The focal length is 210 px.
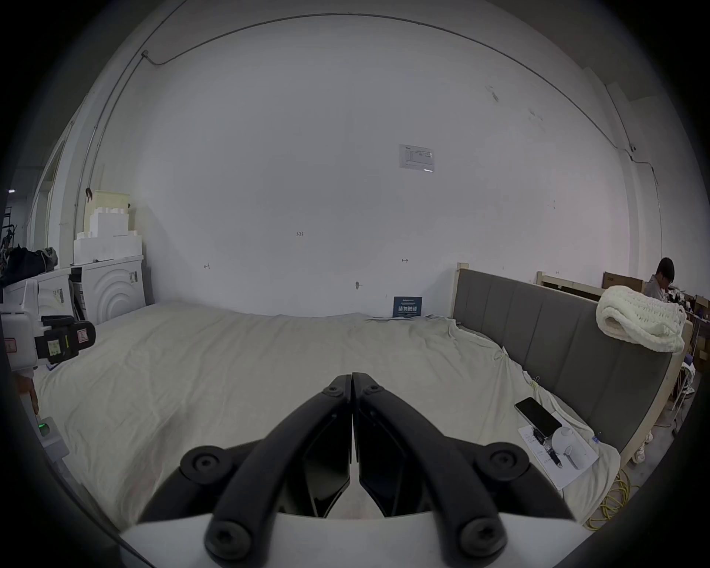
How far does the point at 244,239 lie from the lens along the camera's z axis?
3.721 feet

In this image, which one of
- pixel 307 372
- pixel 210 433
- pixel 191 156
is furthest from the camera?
pixel 191 156

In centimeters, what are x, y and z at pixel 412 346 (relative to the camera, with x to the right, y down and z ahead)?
(23.0, 24.6, 79.9)

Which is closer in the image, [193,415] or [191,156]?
[193,415]

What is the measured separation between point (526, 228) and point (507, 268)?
36.5cm

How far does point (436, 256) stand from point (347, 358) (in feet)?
2.75

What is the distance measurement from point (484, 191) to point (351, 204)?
892 mm

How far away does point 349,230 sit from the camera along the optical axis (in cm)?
115.7

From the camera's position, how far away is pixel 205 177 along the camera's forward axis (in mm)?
1042

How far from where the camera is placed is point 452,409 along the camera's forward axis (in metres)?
0.44

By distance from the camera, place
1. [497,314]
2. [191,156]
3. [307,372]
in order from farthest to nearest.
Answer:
[191,156], [497,314], [307,372]

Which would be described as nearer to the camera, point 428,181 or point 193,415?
point 193,415

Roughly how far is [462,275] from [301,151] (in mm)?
1185

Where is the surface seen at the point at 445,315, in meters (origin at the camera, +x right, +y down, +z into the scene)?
(0.579, 0.200, 1.261)

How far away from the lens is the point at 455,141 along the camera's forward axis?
107.3 cm

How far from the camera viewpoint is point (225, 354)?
2.090 ft

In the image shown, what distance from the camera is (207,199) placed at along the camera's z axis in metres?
1.07

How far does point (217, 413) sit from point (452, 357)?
0.76m

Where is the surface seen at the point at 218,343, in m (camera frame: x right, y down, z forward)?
(-0.549, 0.235, 0.709)

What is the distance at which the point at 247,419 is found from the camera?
381 millimetres

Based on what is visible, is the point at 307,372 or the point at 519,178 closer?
the point at 307,372

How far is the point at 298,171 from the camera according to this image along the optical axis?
108.1cm

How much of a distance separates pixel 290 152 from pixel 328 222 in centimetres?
49.7
